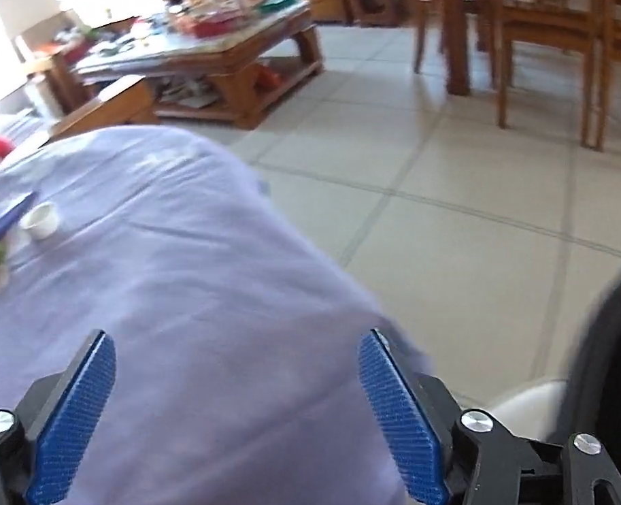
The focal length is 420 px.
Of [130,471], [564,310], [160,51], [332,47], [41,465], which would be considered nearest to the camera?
[41,465]

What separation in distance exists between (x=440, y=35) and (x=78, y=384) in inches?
116.42

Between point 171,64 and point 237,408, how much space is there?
2008 mm

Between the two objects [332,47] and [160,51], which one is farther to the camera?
[332,47]

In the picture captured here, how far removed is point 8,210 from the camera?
1.127 ft

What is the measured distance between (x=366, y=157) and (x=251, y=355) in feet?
4.84

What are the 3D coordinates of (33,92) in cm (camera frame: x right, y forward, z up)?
(-203.8, 250.1, 122.0)

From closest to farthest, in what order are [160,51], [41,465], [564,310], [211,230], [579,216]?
[41,465] < [211,230] < [564,310] < [579,216] < [160,51]

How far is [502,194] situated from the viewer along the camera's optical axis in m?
1.32

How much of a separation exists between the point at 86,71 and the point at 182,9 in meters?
0.71

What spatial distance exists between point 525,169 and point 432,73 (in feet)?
3.14

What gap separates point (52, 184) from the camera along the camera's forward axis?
0.38 m

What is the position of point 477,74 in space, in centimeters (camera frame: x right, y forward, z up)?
(93.8, 200.5, 92.5)

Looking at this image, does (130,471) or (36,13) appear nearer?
(130,471)

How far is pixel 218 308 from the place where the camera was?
223mm

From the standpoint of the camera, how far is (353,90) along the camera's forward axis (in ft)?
6.73

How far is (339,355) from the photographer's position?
203mm

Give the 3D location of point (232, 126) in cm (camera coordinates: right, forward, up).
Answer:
(-37.7, 200.4, 62.4)

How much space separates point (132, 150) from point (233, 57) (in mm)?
1510

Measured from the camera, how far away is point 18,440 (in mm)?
60

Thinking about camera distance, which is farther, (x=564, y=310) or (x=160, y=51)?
(x=160, y=51)

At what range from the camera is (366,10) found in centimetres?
292.3

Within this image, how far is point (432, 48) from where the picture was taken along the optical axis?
2352 mm
